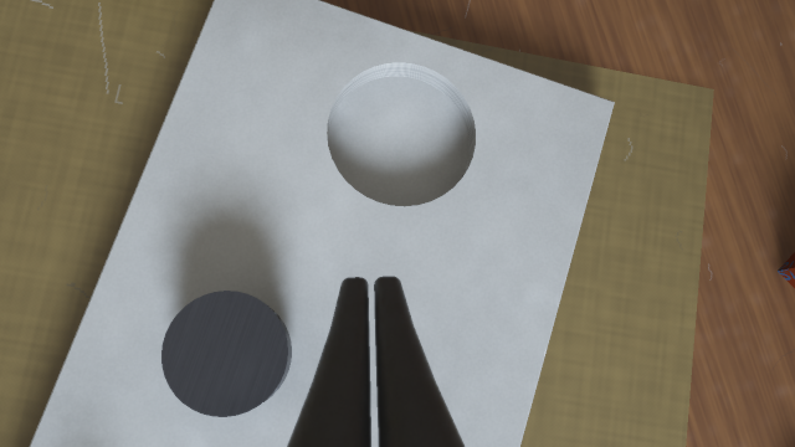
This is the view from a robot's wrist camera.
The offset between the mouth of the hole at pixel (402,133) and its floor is 1.0 cm.
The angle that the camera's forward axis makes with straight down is 12 deg.
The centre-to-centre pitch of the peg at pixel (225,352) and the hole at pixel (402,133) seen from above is 7.7 cm.
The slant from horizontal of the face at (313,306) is 0 deg.
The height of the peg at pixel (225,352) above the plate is 1.9 cm.
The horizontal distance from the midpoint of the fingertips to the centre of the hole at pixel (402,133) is 5.7 cm.
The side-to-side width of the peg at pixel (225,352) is 3.0 cm.
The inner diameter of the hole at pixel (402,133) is 4.3 cm.
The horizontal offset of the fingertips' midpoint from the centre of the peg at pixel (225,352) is 3.3 cm.
